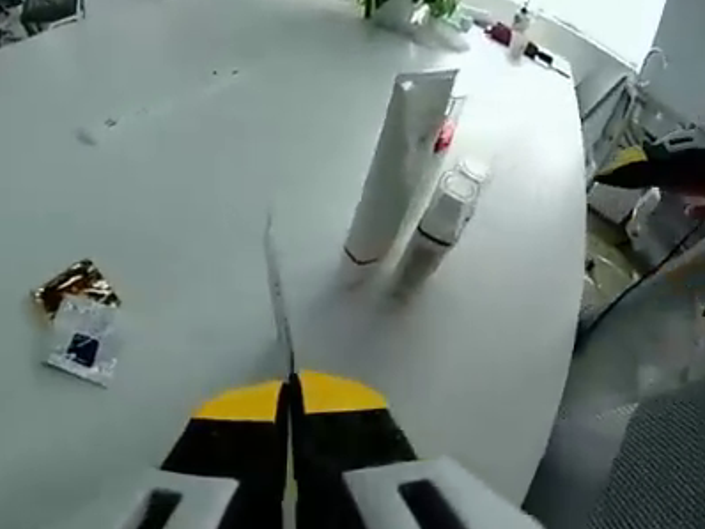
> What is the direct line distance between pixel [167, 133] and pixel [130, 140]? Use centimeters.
4.7 cm.
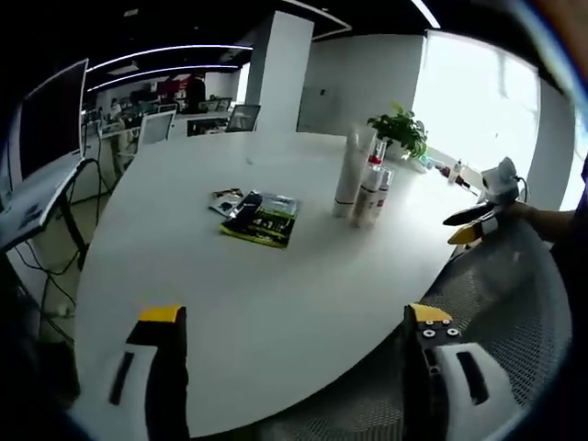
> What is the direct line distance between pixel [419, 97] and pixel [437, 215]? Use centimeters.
240.6 cm.
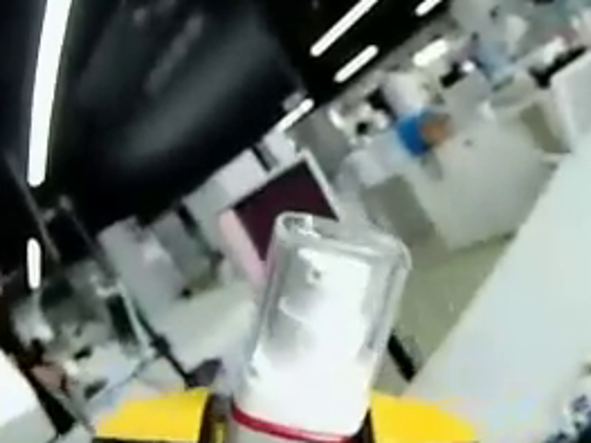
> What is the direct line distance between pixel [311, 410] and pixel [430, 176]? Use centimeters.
304.7 cm.
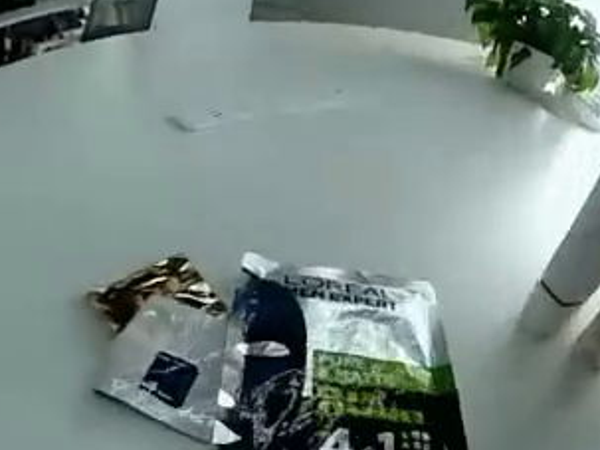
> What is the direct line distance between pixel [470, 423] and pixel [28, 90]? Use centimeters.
66.7 cm.
